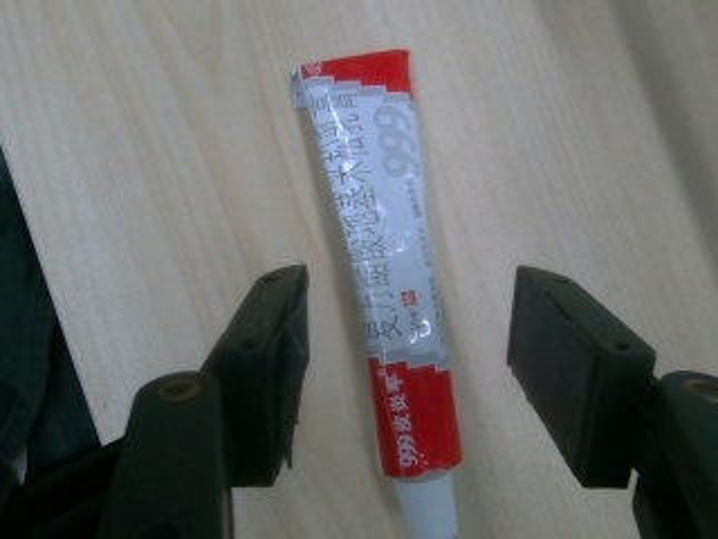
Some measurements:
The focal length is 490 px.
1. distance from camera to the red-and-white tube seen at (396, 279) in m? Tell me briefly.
0.128 m.
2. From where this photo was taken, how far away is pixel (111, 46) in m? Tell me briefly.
Estimated at 0.140 m.
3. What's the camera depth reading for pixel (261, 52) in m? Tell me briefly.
Roughly 0.142 m.
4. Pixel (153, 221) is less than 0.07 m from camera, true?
no
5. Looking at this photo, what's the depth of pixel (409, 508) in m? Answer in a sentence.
I'd say 0.130 m.
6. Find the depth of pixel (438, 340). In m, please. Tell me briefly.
0.129 m from the camera.
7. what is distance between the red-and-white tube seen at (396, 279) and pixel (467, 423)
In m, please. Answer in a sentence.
I get 0.048 m.
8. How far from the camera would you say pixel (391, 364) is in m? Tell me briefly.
Close to 0.126 m.
